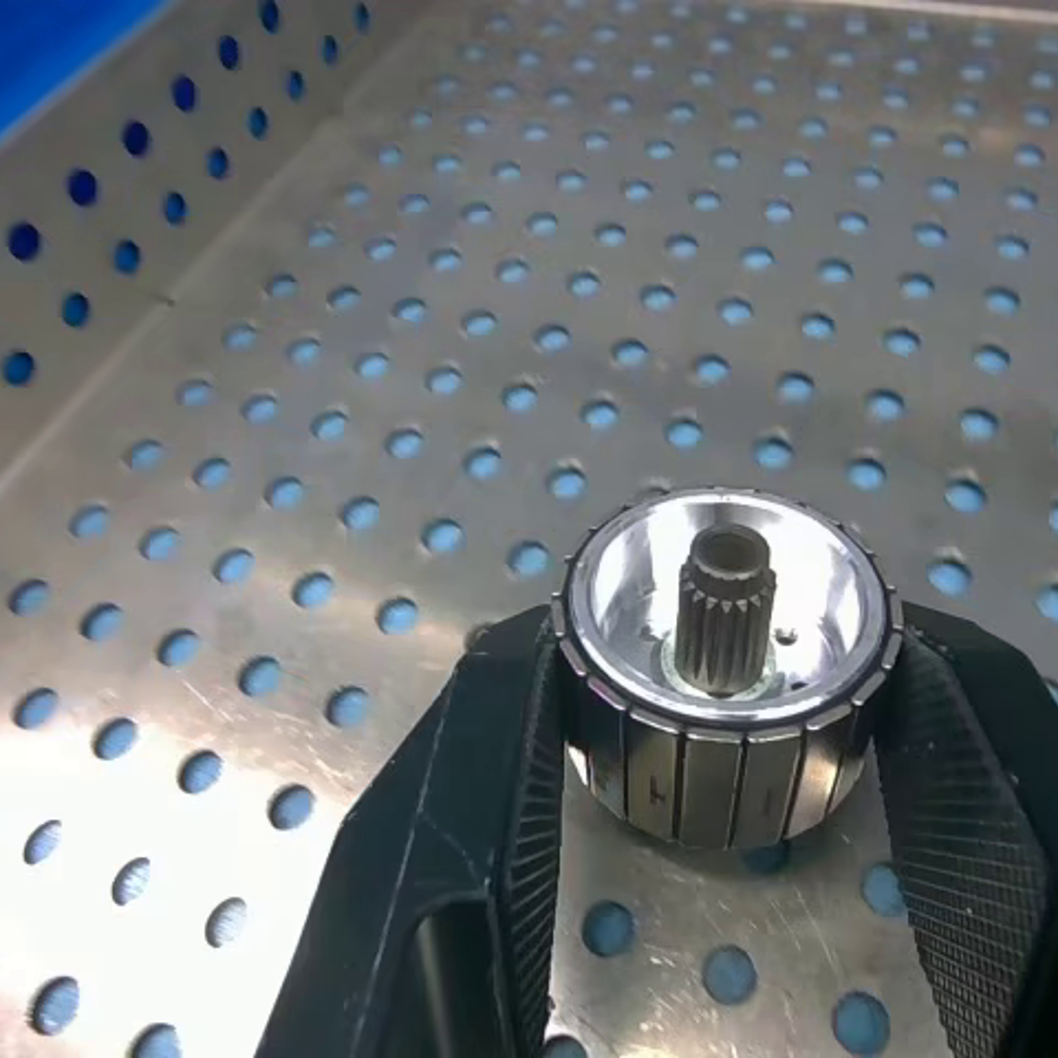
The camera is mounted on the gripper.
What's the grasp width for the metal roller at (726, 664) in centimeters? 3.3 centimeters.
distance camera the metal roller at (726, 664)
Answer in centimeters. 9.0 centimeters.
